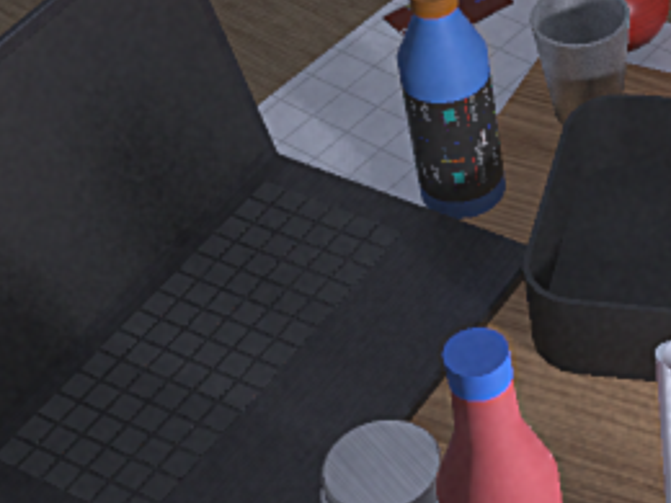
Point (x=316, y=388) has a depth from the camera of 45.6 inches.
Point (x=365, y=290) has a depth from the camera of 47.6 inches.
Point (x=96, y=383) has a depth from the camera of 46.9 inches.
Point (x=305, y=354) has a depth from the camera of 46.4 inches.
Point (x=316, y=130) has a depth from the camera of 53.1 inches.
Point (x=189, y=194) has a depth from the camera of 49.7 inches.
